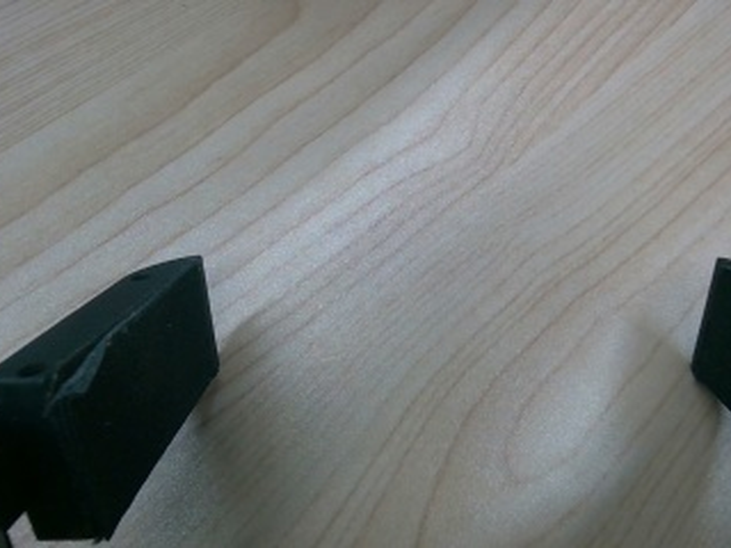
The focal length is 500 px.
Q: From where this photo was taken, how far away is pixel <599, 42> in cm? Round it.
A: 14cm
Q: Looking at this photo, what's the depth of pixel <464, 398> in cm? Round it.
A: 10cm
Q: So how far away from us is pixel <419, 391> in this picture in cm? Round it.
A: 10cm
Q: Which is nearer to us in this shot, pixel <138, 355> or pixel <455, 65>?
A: pixel <138, 355>
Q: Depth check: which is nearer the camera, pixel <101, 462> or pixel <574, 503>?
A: pixel <101, 462>
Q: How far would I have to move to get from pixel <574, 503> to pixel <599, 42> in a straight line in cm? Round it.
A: 13cm
